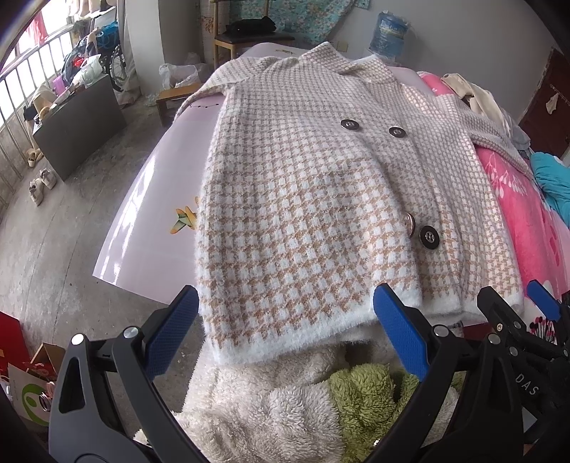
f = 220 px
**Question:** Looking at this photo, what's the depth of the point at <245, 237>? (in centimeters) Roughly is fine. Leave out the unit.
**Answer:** 20

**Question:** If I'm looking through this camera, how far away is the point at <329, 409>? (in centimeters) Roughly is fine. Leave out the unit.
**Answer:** 16

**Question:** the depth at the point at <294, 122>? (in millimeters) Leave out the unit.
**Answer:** 275

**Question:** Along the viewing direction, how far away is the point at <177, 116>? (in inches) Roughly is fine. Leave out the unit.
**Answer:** 12

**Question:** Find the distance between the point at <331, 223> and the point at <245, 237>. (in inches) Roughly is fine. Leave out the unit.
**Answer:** 3

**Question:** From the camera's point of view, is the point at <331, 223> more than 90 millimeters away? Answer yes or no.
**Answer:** yes

